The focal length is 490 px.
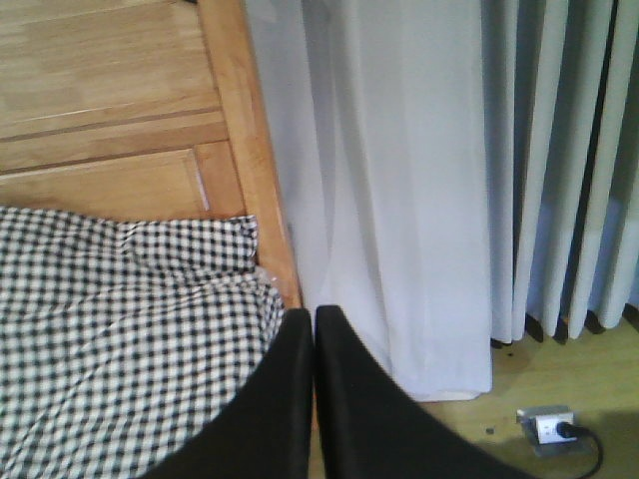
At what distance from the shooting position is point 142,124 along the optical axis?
84.5 centimetres

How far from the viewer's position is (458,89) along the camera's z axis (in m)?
0.910

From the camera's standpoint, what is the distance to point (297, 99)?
95.9 cm

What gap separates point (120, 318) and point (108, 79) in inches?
15.15

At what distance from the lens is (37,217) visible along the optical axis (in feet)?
2.804

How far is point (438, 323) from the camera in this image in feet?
3.596

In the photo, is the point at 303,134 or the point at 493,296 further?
the point at 493,296

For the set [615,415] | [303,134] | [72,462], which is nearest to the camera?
[72,462]

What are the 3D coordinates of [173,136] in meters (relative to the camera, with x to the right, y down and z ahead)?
(-0.231, -0.142, 0.855)

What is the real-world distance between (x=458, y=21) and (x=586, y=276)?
725 mm

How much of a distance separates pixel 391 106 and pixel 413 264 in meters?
0.337

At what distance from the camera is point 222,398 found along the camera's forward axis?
0.657 meters

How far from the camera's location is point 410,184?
98.7 cm

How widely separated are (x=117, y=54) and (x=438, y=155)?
1.963ft

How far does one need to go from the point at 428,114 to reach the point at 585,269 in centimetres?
60.6

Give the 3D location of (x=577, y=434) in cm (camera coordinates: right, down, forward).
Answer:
(58.7, 47.0, 108.7)

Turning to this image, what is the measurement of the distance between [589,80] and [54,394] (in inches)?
42.99

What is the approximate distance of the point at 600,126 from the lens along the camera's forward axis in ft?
3.403

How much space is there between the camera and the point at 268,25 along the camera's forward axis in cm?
90.7

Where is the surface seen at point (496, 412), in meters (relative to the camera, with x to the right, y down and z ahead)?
(0.448, 0.460, 1.186)

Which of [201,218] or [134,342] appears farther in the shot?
[201,218]

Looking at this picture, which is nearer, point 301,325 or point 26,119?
point 301,325

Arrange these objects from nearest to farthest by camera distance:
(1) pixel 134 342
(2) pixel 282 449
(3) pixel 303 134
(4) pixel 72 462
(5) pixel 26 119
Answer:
(2) pixel 282 449 → (4) pixel 72 462 → (1) pixel 134 342 → (5) pixel 26 119 → (3) pixel 303 134
